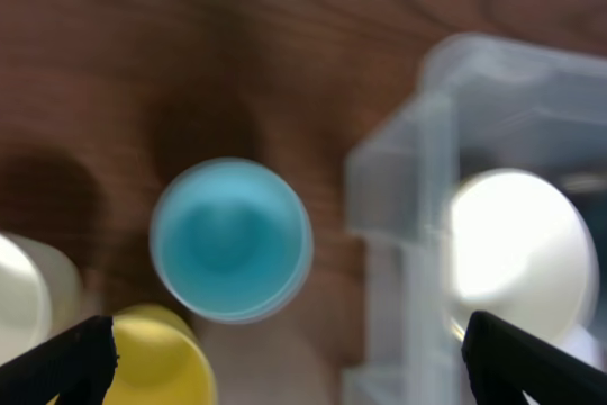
[request] Looking at the image, is the container at (521,106) to the left or to the right of the gripper's fingertips?
a) right b) left
[reply] a
[request] Moving the yellow bowl at (163,372) horizontally to reach the container at (521,106): right or left?
a) left b) right
[reply] b
[request] Within the camera frame, is the blue cup at (230,234) situated up or down from the container at (521,106)?
a) down b) up
[reply] a
